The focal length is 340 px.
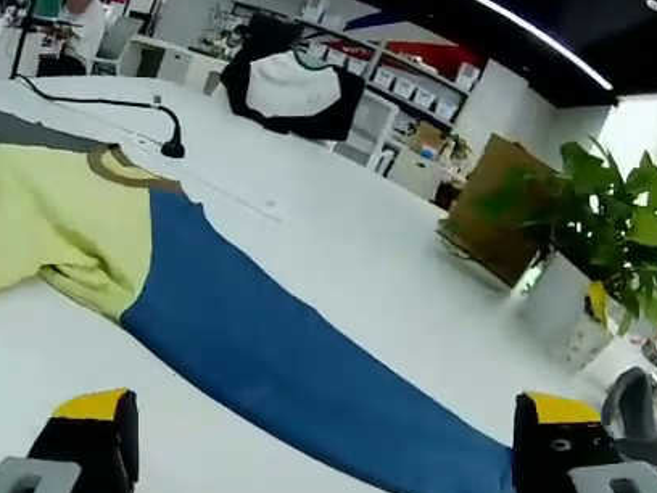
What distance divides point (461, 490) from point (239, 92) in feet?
3.601

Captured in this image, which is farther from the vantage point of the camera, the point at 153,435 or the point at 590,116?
the point at 590,116

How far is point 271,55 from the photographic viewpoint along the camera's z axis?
1.009 meters

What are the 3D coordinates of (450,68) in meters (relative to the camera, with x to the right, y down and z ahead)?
(1.827, -2.666, 4.359)

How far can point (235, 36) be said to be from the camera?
3.877 m

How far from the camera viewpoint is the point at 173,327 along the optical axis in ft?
0.648

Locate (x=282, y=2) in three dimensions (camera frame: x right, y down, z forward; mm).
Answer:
(-761, -4075, 4569)

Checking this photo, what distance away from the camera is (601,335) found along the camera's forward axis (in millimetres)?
370

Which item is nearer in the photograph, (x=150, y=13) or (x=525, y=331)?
(x=525, y=331)

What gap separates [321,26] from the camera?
177.72 inches

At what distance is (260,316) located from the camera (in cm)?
24.9

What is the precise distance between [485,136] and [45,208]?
511.7cm

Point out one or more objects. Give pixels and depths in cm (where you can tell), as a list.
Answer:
- brown box [490, 207]
- potted plant [606, 236]: 37.4 cm

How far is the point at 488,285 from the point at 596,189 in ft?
0.864

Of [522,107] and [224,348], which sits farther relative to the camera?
[522,107]

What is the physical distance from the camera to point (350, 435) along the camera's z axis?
188 millimetres

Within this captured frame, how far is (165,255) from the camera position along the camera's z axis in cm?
25.3

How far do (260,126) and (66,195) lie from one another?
69.1 centimetres
